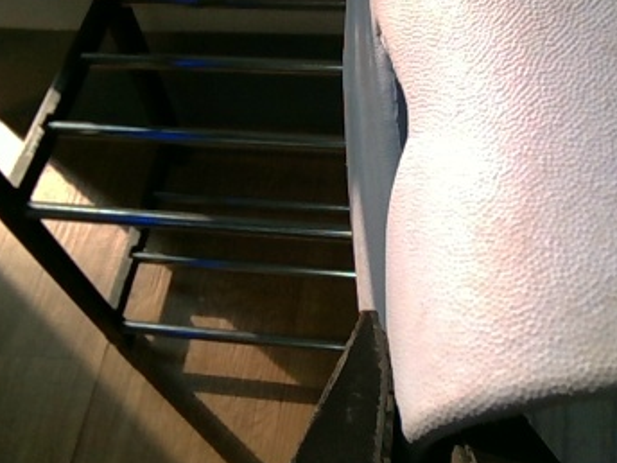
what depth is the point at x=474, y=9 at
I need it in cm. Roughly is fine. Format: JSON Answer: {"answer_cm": 8}
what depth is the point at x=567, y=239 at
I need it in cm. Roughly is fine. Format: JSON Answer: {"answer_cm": 7}
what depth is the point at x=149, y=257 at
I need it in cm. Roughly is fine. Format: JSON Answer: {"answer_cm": 62}
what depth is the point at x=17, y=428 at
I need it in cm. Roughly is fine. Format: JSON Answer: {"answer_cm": 65}
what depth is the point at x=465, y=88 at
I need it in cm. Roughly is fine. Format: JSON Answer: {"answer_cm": 8}
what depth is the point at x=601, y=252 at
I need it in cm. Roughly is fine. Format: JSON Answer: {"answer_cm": 7}
